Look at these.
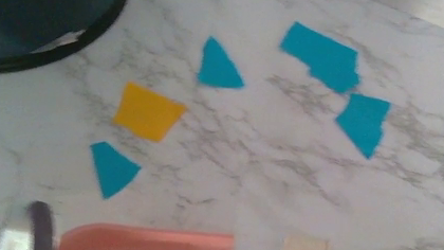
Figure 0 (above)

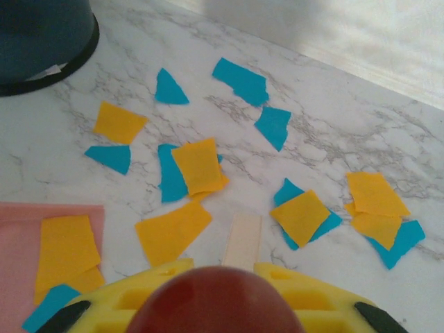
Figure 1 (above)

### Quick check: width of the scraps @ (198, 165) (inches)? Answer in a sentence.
Measured across, the scraps @ (198, 165) comes to 1.7 inches.

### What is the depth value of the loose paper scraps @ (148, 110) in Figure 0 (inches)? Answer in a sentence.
The camera is separated from the loose paper scraps @ (148, 110) in Figure 0 by 14.5 inches.

